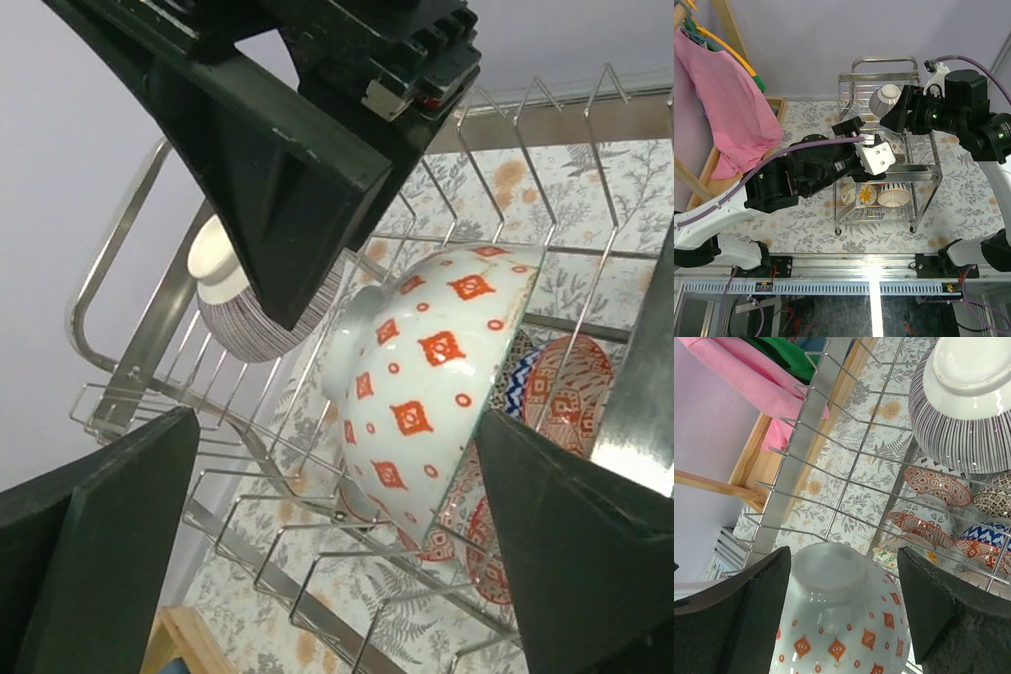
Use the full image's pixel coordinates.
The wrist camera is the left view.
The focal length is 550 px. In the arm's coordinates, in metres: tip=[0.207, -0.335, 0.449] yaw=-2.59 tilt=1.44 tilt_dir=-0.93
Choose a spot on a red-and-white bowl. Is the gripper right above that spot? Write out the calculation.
Red-and-white bowl: at (423, 379)
Where the gripper would land: (646, 584)
Offset right in the image ≈ 0.020 m, ignoring height (the point only appears left of the landing spot because of the viewpoint)
Offset up in the image ≈ 0.011 m
Image right, in the arm's axes = (cos(yaw), sin(yaw)) = (cos(-2.59), sin(-2.59)) = (-0.852, -0.524)
Image up, in the arm's axes = (-sin(yaw), cos(yaw)) = (0.524, -0.852)
Move = offset right × image right + offset up × image up = 0.020 × (-0.852, -0.524) + 0.011 × (0.524, -0.852) = (-0.011, -0.020) m
New position = tip + move = (0.207, -0.335) + (-0.011, -0.020) = (0.196, -0.355) m
Length of the move = √((-0.011)² + (-0.020)²) = 0.023 m
Lined up (within 0.02 m)? 0.023 ≥ 0.02, so no
